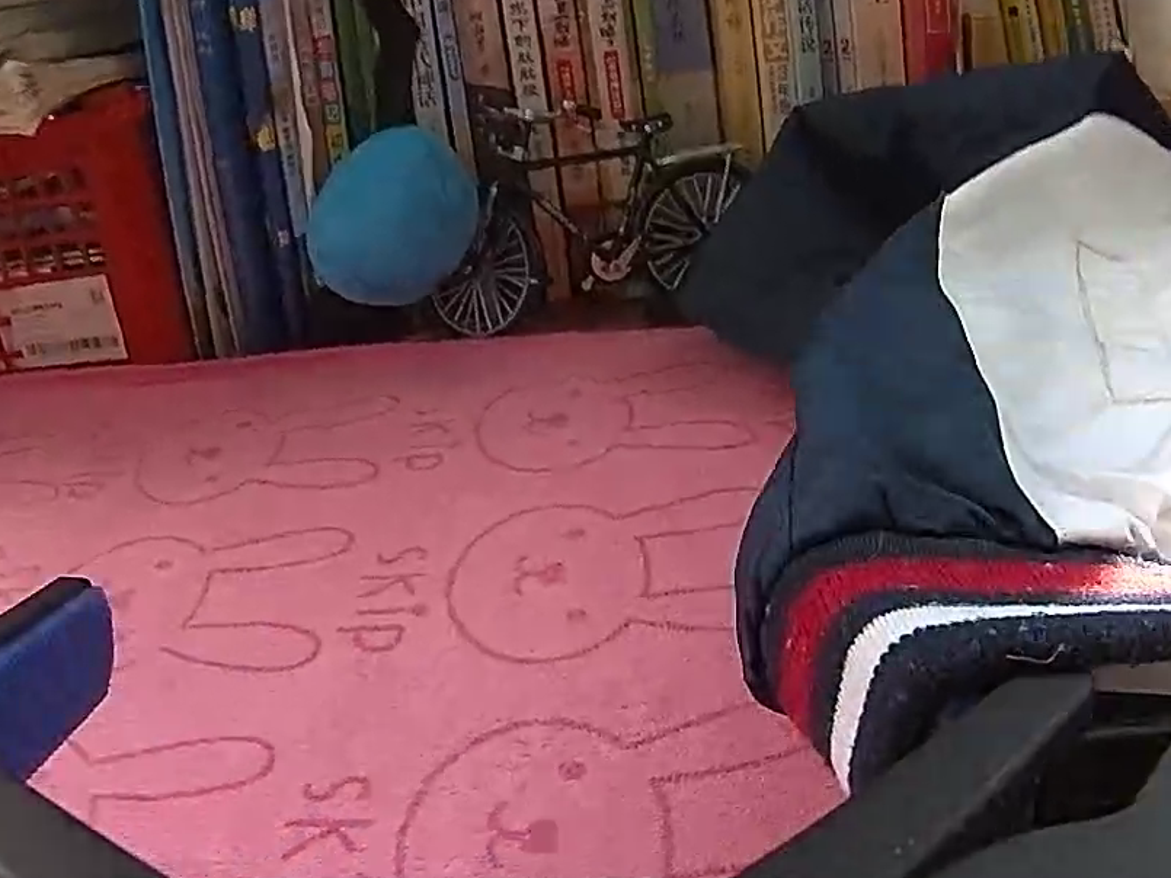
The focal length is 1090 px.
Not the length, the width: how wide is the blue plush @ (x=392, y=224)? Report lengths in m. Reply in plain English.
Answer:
Something like 0.075m.
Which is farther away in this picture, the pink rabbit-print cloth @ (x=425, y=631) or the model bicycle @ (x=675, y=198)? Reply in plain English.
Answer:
My answer is the model bicycle.
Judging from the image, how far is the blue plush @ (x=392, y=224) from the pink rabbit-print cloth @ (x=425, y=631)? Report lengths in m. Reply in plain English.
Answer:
About 0.196m.
